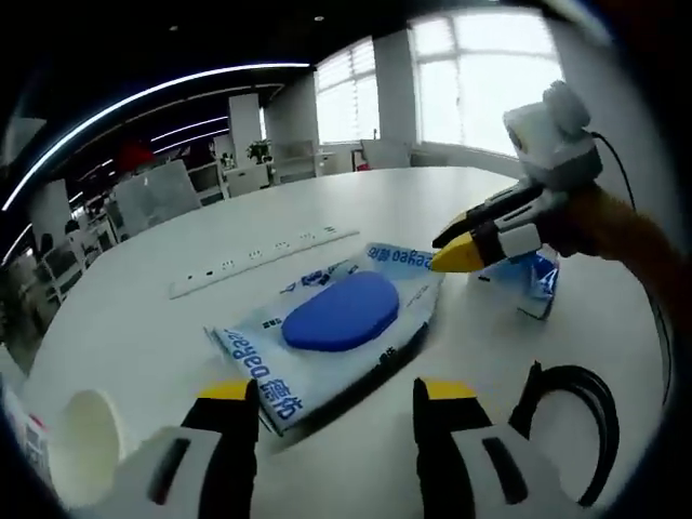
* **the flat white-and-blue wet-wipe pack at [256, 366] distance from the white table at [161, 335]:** 14.6 cm
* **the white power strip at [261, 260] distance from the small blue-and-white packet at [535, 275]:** 35.4 cm
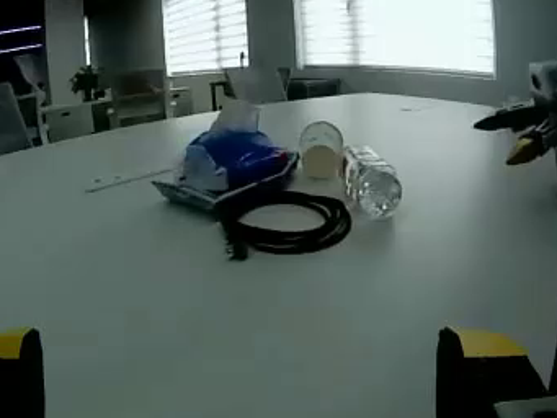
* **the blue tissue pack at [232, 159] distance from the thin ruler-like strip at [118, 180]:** 22.1 cm
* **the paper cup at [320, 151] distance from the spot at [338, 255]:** 22.7 cm
